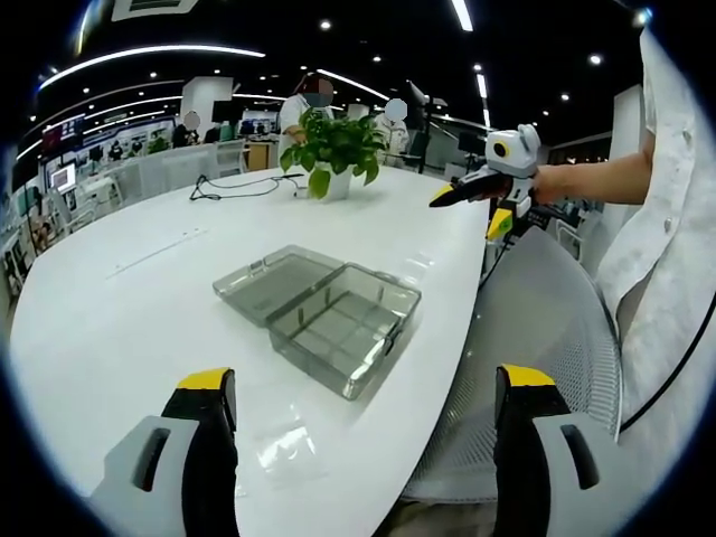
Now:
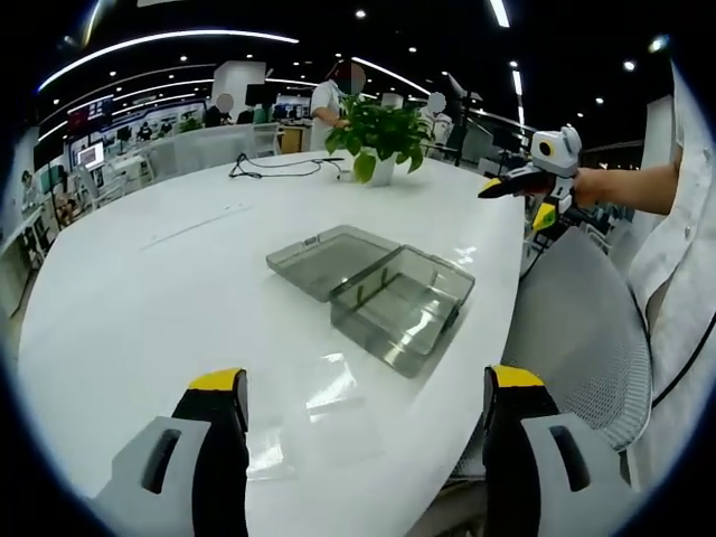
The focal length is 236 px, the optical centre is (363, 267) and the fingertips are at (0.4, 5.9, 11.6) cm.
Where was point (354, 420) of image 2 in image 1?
[294, 443]
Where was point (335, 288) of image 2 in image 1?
[272, 313]
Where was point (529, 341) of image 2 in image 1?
[487, 354]
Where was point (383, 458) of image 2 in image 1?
[326, 479]
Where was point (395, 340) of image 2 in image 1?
[337, 362]
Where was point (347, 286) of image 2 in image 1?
[286, 310]
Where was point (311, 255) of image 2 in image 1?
[257, 279]
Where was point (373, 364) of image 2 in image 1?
[313, 387]
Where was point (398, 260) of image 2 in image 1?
[343, 278]
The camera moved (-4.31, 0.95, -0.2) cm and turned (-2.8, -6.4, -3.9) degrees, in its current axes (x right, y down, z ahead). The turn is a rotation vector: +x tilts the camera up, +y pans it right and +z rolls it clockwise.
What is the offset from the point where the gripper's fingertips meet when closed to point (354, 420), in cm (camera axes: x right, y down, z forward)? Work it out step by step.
Same point in image 1: (294, 443)
Lens distortion: too large to triangulate
Depth by eye ≈ 17.2 cm
Right of the camera ≈ -0.8 cm
Down from the camera ≈ 13.1 cm
Offset = (right, down, depth) - fingertips = (-0.8, 13.1, 17.2) - (0.4, 5.9, 11.6) = (-1.2, 7.2, 5.6) cm
Between the fingers? no
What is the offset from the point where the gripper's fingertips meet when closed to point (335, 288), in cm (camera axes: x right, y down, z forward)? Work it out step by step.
Same point in image 1: (272, 313)
Lens distortion: too large to triangulate
Depth by eye ≈ 26.7 cm
Right of the camera = (x - centre x) * depth / focal length = (335 - 363) * 26.7 / 236 = -3.2 cm
Down from the camera = (y - centre y) * depth / focal length = (288 - 267) * 26.7 / 236 = 2.4 cm
Offset = (right, down, depth) - fingertips = (-3.2, 2.4, 26.7) - (0.4, 5.9, 11.6) = (-3.6, -3.5, 15.1) cm
Between the fingers? no
